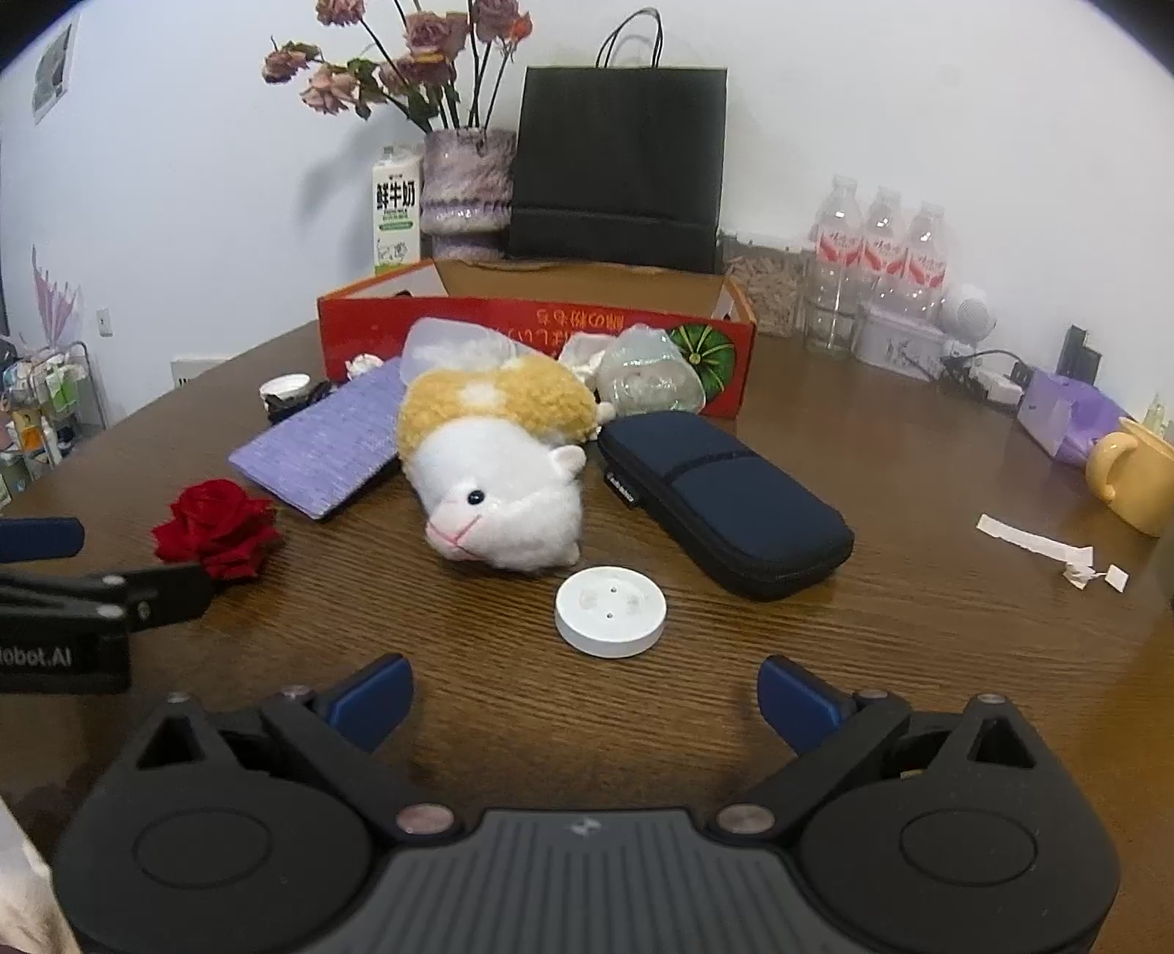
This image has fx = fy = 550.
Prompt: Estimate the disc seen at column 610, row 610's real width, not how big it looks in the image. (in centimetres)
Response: 4.1 cm

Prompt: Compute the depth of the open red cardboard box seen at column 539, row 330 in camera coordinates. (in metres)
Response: 0.333 m

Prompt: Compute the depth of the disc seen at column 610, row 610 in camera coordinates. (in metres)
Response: 0.197 m

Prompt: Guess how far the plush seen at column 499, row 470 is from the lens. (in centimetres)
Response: 20.6 cm

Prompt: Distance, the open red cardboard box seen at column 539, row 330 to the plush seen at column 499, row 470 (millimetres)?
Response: 164 mm

